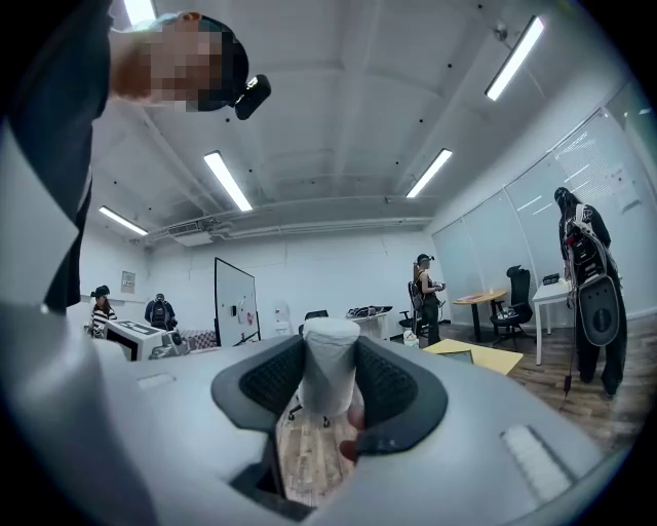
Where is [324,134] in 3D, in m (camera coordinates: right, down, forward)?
(-0.067, -2.032, 2.078)

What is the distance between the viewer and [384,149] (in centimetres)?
243.0

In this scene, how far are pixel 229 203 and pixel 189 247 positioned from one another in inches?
71.63

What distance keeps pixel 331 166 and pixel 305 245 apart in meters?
1.750

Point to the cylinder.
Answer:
(329, 368)

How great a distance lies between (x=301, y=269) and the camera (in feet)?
10.884

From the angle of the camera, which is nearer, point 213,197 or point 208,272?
point 213,197

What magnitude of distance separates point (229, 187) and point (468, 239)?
4.184 m

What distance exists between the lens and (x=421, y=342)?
8.133ft

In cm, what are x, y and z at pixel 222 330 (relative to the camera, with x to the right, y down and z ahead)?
(-94.3, 61.7, 113.9)

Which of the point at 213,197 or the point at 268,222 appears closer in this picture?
the point at 213,197

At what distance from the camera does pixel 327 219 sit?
365.0 centimetres

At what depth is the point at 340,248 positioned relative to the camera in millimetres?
3513

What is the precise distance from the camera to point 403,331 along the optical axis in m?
3.079

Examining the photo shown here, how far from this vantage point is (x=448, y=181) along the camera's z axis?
8.612 feet

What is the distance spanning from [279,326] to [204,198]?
3018mm

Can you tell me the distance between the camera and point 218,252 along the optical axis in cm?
331.9

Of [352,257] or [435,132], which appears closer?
[435,132]
